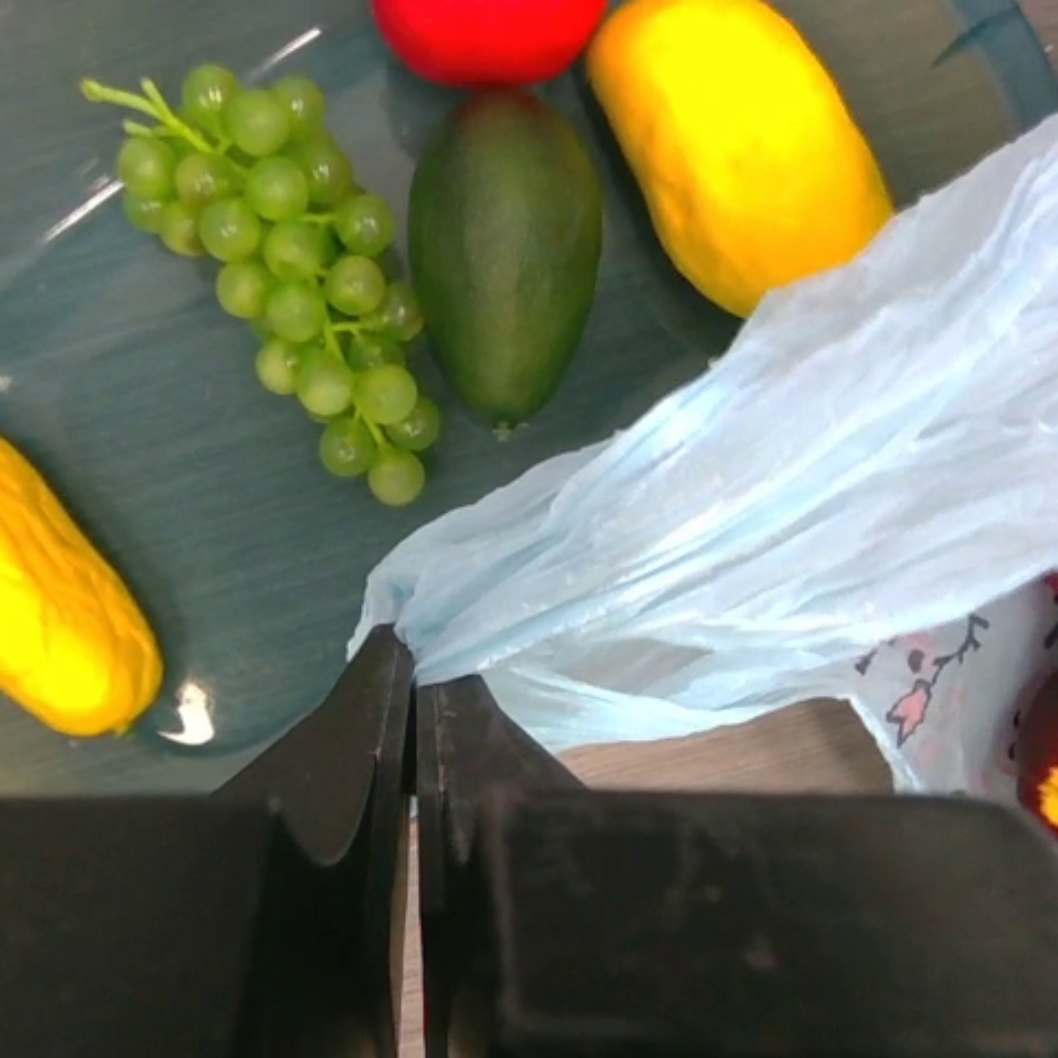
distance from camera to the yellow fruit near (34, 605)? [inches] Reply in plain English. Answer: From the lens, the yellow fruit near (34, 605) is about 11.2 inches away.
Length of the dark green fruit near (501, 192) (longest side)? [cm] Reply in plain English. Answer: The real-world length of the dark green fruit near (501, 192) comes to approximately 9.8 centimeters.
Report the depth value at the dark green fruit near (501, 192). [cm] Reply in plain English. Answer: From the lens, the dark green fruit near (501, 192) is about 26.9 centimeters away.
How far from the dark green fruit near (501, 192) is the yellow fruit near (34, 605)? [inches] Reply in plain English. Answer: The real-world distance between the yellow fruit near (34, 605) and the dark green fruit near (501, 192) is approximately 7.2 inches.
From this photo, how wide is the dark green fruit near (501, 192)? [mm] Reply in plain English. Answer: The span of the dark green fruit near (501, 192) from edge to edge is 56 millimeters.
